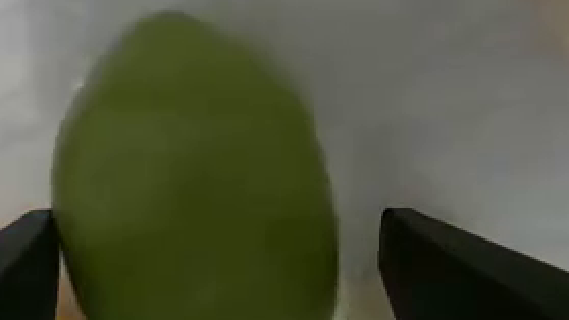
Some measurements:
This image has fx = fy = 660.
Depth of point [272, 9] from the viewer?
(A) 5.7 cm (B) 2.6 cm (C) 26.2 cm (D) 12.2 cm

(D)

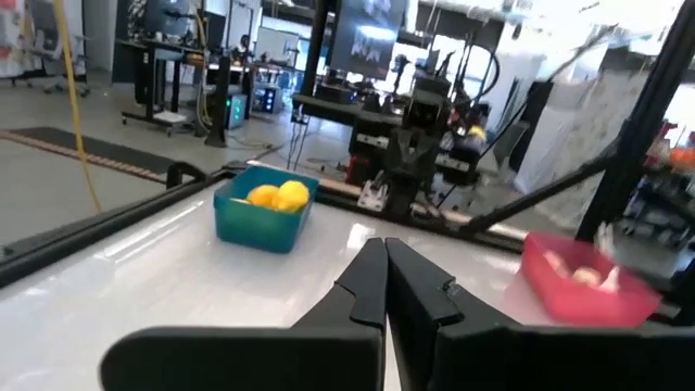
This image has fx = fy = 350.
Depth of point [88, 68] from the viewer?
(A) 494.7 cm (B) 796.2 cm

(A)

